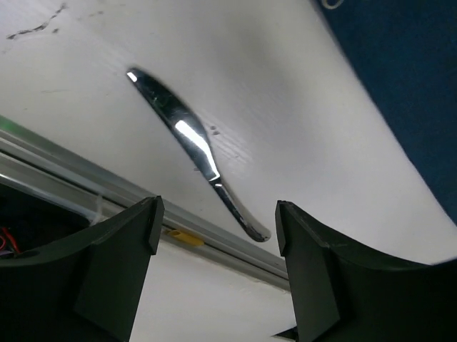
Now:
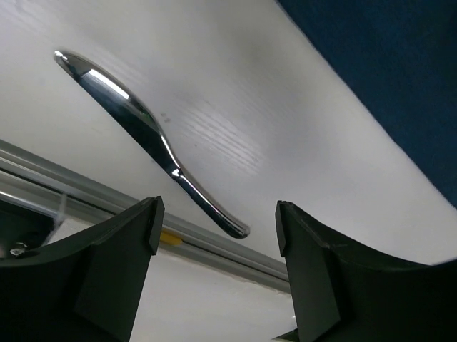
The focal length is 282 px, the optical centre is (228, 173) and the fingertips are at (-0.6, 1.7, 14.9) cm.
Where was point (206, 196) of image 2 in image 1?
[237, 203]
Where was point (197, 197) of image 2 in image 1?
[229, 204]
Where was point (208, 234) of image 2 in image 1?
[230, 237]
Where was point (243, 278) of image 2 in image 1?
[255, 279]
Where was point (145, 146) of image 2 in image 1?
[192, 155]
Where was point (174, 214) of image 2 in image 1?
[205, 218]
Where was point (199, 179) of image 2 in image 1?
[234, 188]
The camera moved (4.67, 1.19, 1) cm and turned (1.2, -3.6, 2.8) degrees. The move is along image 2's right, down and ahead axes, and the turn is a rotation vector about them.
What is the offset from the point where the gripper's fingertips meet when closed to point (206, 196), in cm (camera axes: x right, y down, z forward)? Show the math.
In image 1: (237, 203)
Lens distortion: small
Without the rotation = (237, 203) rotated by (-1.2, 3.6, -2.8) degrees = (256, 208)
Disparity in x = 256 - 206 = 50 px
Pixels from centre = 256 - 228 = 28 px
Depth = (focal length × move right - pixels from centre × move ahead) / disparity = (282 × 4.67 - 28 × 1) / 50 = (1316.94 - 28) / 50 = 1288.94 / 50 = 25.8 cm
Right of the camera = (x - centre x) × depth / focal length = (206 - 228) × 25.8 / 282 = -2.0 cm
Down from the camera = (y - centre y) × depth / focal length = (196 - 173) × 25.8 / 282 = 2.1 cm
From the fingertips = (right, down, depth) - fingertips = (-2.0, 2.1, 25.8) - (-0.6, 1.7, 14.9) = (-1.4, 0.4, 10.9) cm
Between the fingers? no
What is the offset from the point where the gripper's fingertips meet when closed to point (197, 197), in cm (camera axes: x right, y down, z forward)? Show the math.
In image 1: (229, 204)
Lens distortion: small
Without the rotation = (229, 204) rotated by (-1.2, 3.6, -2.8) degrees = (248, 210)
Disparity in x = 248 - 197 = 51 px
Pixels from centre = 248 - 228 = 20 px
Depth = (focal length × move right - pixels from centre × move ahead) / disparity = (282 × 4.67 - 20 × 1) / 51 = (1316.94 - 20) / 51 = 1296.94 / 51 = 25.4 cm
Right of the camera = (x - centre x) × depth / focal length = (197 - 228) × 25.4 / 282 = -2.8 cm
Down from the camera = (y - centre y) × depth / focal length = (197 - 173) × 25.4 / 282 = 2.2 cm
From the fingertips = (right, down, depth) - fingertips = (-2.8, 2.2, 25.4) - (-0.6, 1.7, 14.9) = (-2.2, 0.5, 10.5) cm
Between the fingers? no
